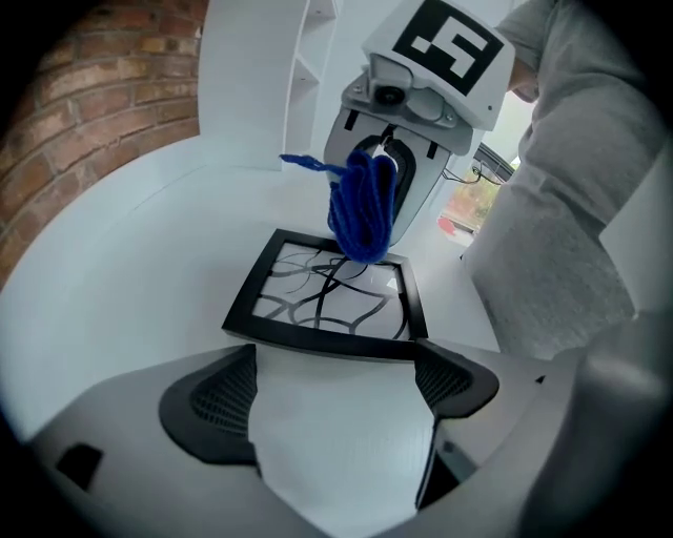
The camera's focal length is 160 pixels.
how far away is the spot at [442, 139] from the spot at [383, 366]
In inches, please. Number only.
Answer:
7.9
Estimate the distance between the camera and the spot at [442, 139]. In inches, please. Number only.
Answer:
4.2
distance the spot at [341, 207] and the spot at [437, 230]
In inches, please. Number only.
Answer:
9.9
Give me the depth of the spot at [256, 342]. In inches, please. Number only.
Answer:
3.7
How far does the spot at [352, 413] lie from the point of view of this shot? In inches, please. Number only.
Answer:
3.1
Find the distance between the spot at [383, 366] and the camera. In inches, please. Number only.
Answer:
4.0
delta depth the spot at [437, 230] vs the spot at [424, 301]? In inches, please. Number only.
Answer:
4.8
what depth is the spot at [341, 207] at
In inches, please. Number only.
Answer:
4.3
